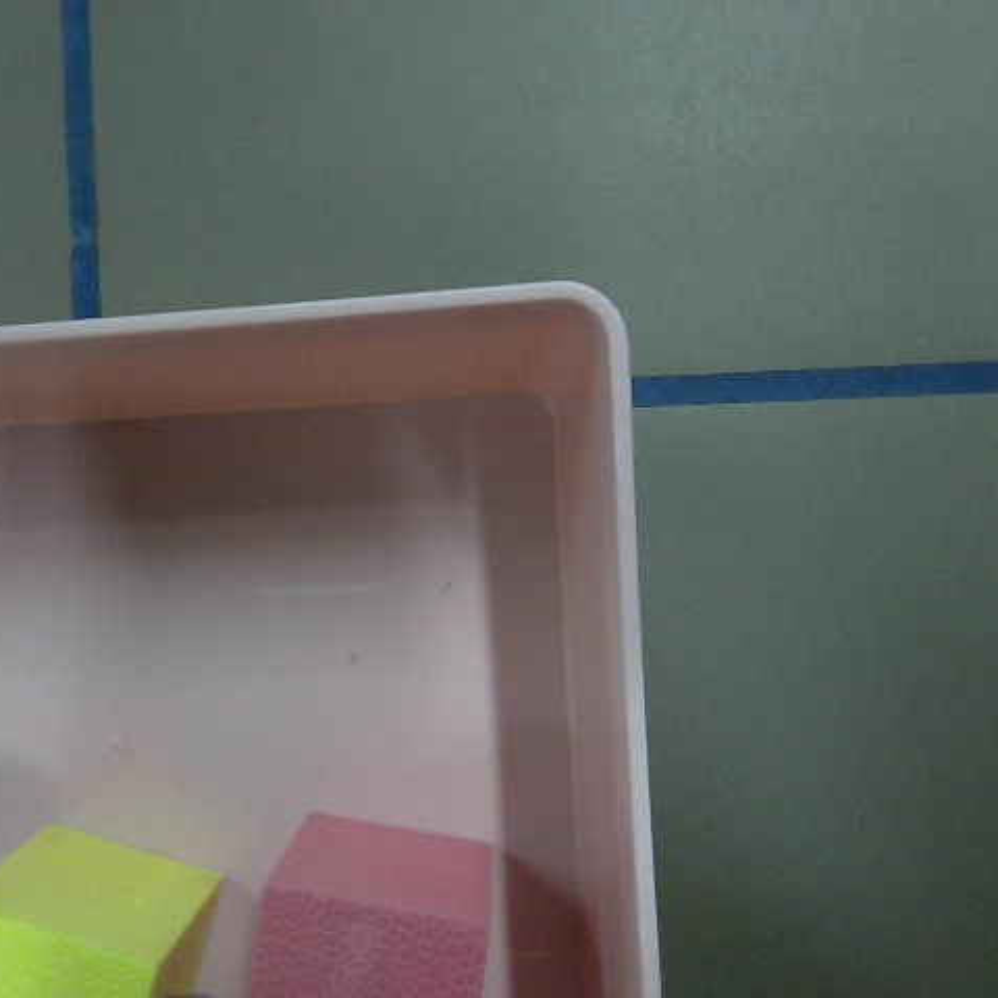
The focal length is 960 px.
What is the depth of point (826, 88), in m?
0.313
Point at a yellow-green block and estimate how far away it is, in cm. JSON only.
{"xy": [82, 915], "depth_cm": 27.6}
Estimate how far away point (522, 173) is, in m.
0.320
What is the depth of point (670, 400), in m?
0.315
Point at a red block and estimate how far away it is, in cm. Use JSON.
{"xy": [373, 909], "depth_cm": 25.6}
